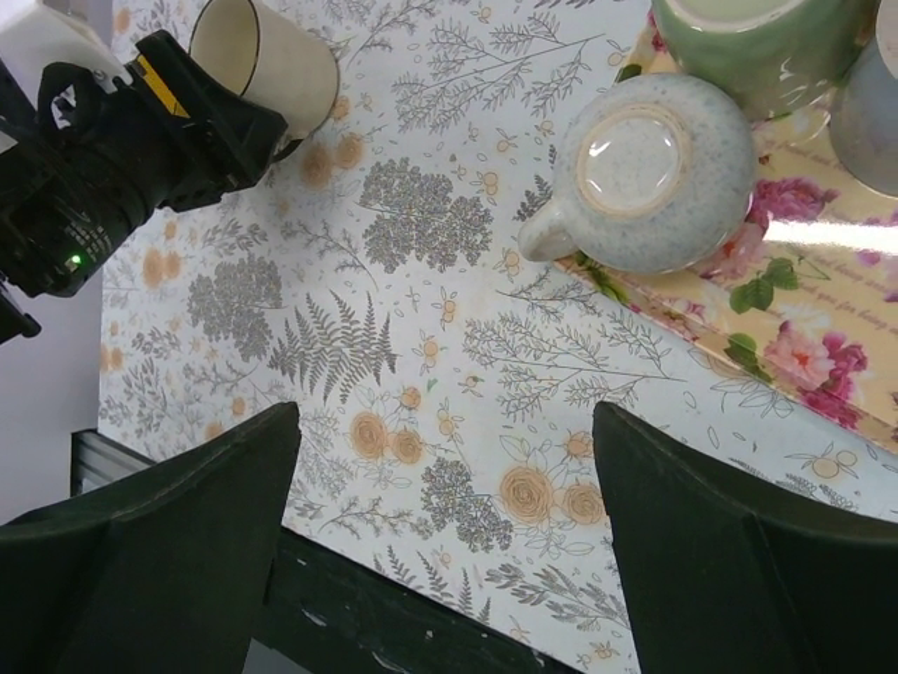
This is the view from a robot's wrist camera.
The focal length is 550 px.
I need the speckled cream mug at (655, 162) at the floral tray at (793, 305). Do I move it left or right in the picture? right
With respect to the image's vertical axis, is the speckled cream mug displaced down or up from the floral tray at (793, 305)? up
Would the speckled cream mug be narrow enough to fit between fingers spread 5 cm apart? no
